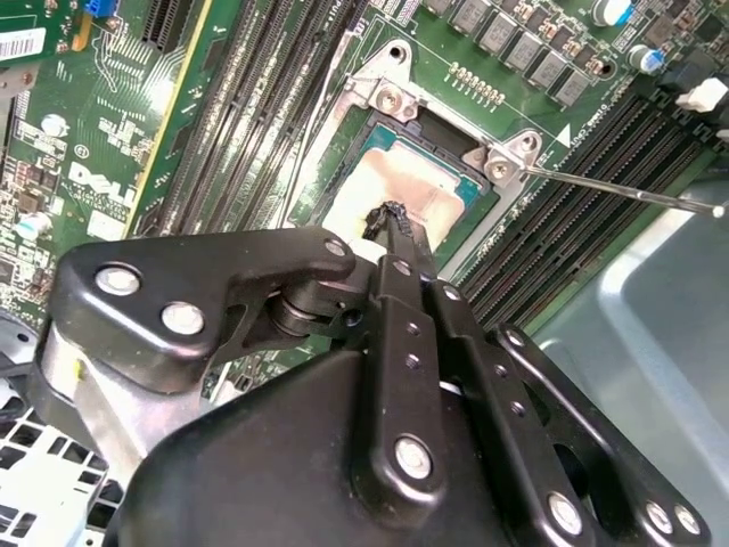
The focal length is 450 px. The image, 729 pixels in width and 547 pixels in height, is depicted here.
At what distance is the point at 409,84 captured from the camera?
152 millimetres

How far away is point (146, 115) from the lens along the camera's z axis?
0.523ft

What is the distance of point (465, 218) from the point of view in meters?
0.177

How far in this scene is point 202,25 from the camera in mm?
115

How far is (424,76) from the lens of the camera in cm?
15.1

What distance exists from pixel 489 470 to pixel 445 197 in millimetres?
106

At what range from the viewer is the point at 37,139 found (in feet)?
0.540

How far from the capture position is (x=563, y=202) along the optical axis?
0.563 feet

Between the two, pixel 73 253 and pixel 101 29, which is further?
pixel 101 29

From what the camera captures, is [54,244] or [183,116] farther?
[54,244]

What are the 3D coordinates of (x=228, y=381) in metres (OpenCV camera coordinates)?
(-0.066, 0.054, 0.220)

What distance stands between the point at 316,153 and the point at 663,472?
0.151m

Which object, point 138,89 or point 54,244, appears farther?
point 54,244

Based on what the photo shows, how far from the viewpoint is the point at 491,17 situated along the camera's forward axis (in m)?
0.139

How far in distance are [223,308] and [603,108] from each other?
14.6cm

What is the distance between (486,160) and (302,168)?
6.7cm

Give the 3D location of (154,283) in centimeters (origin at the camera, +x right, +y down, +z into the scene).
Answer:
(-3.5, 0.2, 7.4)
